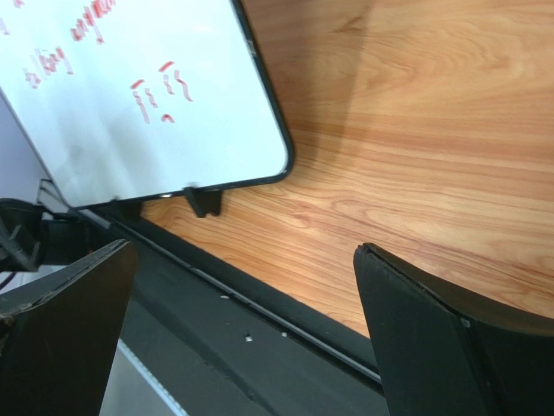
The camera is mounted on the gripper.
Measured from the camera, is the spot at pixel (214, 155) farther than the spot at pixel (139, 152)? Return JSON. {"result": false}
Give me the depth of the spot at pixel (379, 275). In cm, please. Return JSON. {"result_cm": 12.6}
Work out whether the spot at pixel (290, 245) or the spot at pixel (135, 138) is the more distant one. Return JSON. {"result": "spot at pixel (135, 138)"}
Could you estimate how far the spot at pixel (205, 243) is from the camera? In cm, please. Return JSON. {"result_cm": 36.6}
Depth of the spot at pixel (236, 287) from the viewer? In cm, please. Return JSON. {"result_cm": 33.1}
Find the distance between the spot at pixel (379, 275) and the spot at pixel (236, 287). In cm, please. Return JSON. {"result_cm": 22.2}
